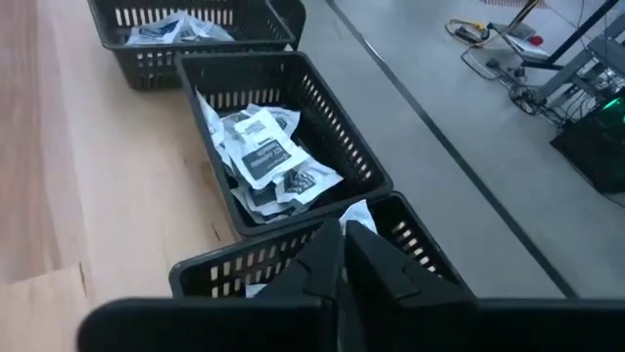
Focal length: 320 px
Does the spot at pixel [335, 120] sit beyond the 0.6 m mark from the camera? True or false?
false
Does the spot at pixel [424, 43] sit beyond the 1.5 m mark from the camera? True or false?
true
Does the spot at pixel [600, 150] sit beyond the 3.3 m mark from the camera? True or false?
false
Does the spot at pixel [254, 45] sit beyond the 0.6 m mark from the camera? True or false?
false
Does the spot at pixel [581, 33] sit beyond the 5 m mark from the camera? True or false?
false
Does the spot at pixel [491, 114] sit beyond the 0.9 m mark from the camera? True or false?
true
Estimate the distance that separates the spot at pixel [600, 150] and the spot at pixel [424, 43].
Just about 1.28 m.
